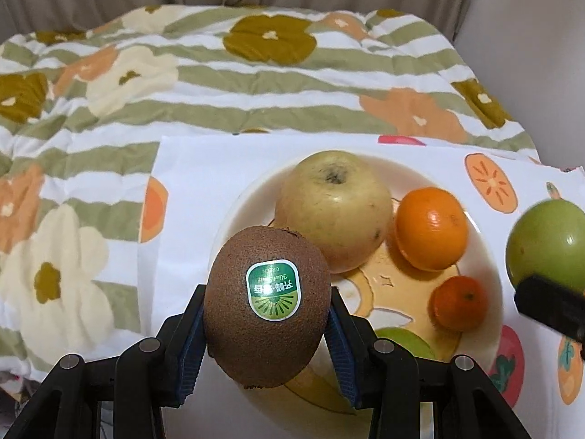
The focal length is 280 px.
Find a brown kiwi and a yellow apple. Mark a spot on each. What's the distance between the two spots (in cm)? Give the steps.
Brown kiwi: pixel (267, 304), depth: about 8.6 cm
Yellow apple: pixel (334, 208), depth: about 13.5 cm
Offset across the image: about 4.6 cm
Depth offset = 13.5 - 8.6 = 4.9 cm
Distance = sqrt(offset across the image^2 + depth offset^2) = sqrt(4.6^2 + 4.9^2) = 6.7 cm
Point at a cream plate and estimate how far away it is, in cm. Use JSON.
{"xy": [251, 206], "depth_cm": 17.3}
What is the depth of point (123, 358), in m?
0.07
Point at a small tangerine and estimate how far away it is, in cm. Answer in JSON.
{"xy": [459, 302], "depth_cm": 14.0}
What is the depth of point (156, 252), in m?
0.18
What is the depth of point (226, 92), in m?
0.57
